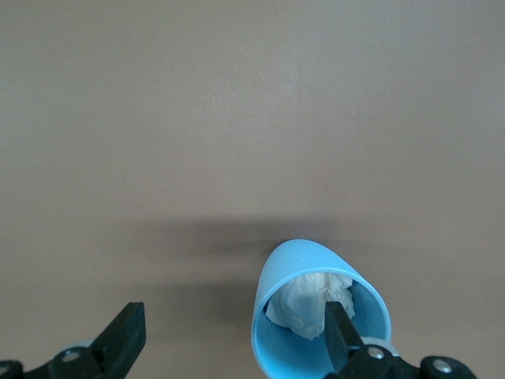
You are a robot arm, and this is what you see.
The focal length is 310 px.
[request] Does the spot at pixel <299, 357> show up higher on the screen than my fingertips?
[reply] No.
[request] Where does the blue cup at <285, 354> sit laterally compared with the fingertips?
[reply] Right 30 mm.
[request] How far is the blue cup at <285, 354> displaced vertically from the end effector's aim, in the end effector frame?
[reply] Down 49 mm.
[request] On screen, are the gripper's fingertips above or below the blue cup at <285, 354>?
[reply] Above.
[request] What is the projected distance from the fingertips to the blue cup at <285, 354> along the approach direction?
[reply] 35 mm.
